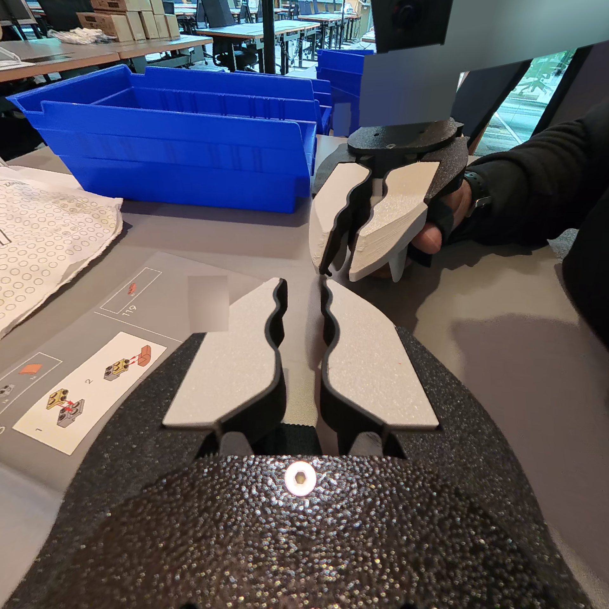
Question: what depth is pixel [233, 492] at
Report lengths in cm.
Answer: About 4.7 cm.

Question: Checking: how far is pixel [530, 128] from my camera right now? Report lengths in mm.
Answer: Somewhere near 3162 mm.

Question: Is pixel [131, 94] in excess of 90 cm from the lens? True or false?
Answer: False

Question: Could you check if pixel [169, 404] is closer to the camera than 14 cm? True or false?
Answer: True

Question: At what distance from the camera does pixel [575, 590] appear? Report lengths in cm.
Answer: Somewhere near 4.0 cm.

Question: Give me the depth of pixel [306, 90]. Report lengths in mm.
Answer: 382 mm or so.

